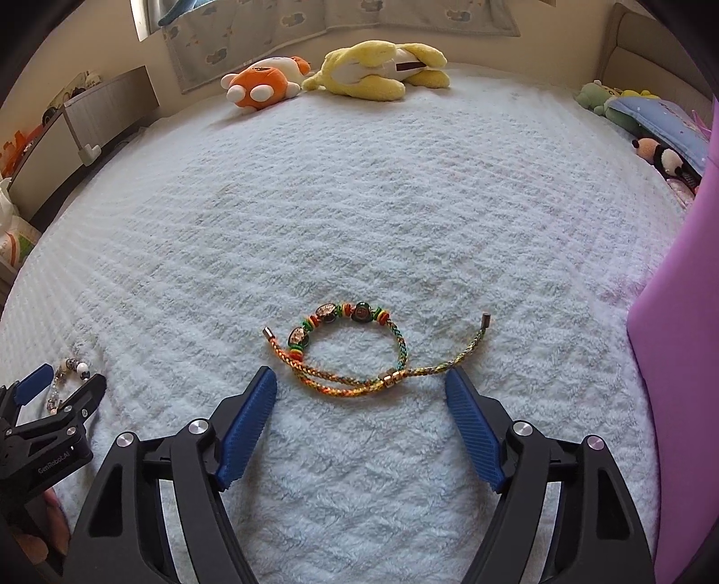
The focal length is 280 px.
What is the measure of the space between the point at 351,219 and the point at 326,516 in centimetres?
15.8

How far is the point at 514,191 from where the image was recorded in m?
0.179

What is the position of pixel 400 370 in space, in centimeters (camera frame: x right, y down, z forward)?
(1.6, 2.6, 10.9)

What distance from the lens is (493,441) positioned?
2.68 inches

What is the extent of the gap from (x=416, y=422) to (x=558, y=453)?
0.182 ft

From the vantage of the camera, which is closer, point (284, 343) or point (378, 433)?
point (378, 433)

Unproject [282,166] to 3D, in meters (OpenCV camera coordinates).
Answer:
(-0.071, -0.127, 0.220)

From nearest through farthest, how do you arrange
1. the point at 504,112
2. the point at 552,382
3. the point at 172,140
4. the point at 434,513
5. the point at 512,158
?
the point at 434,513
the point at 552,382
the point at 512,158
the point at 504,112
the point at 172,140

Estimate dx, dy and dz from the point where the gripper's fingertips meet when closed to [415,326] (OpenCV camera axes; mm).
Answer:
(23, -28, -7)

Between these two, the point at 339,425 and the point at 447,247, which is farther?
the point at 447,247

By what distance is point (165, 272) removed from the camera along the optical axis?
0.527ft

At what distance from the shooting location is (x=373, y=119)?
0.894 feet

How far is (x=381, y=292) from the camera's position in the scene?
13.4cm

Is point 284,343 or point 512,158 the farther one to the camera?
point 512,158

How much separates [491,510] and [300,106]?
19.10 inches

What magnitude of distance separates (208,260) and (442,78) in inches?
20.24

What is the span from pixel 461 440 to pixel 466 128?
314 mm

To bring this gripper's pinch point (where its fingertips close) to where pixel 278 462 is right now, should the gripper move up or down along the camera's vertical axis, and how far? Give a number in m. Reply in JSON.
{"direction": "down", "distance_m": 0.025}

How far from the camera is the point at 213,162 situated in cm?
25.3

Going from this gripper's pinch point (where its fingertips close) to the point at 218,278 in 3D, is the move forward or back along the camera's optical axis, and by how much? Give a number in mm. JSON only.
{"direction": "forward", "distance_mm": 22}

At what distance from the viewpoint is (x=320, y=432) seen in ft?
0.327

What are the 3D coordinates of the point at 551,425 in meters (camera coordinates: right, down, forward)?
(0.082, 0.051, 0.090)

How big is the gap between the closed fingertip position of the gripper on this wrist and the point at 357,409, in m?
0.026

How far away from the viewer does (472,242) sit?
14.9cm

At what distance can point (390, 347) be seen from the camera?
118 mm

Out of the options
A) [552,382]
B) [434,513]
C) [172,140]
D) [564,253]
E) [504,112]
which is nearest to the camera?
[434,513]

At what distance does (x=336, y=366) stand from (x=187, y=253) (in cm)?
14.1
